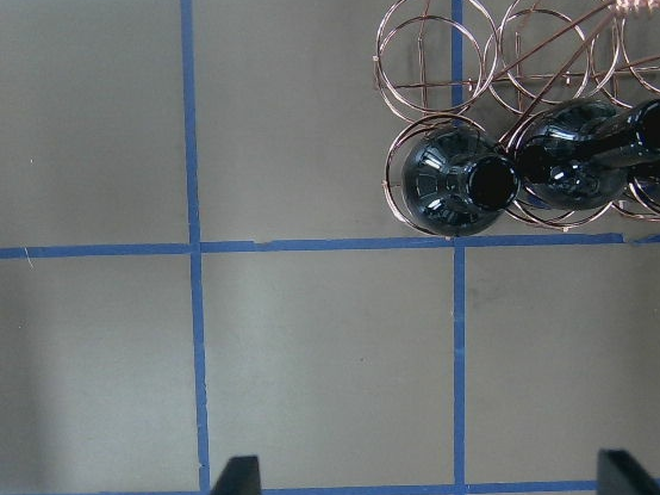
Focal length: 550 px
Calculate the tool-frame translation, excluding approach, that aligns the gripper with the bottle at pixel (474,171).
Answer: 0.030m to the right, 0.091m up
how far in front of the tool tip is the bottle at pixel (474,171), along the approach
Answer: 0.103m
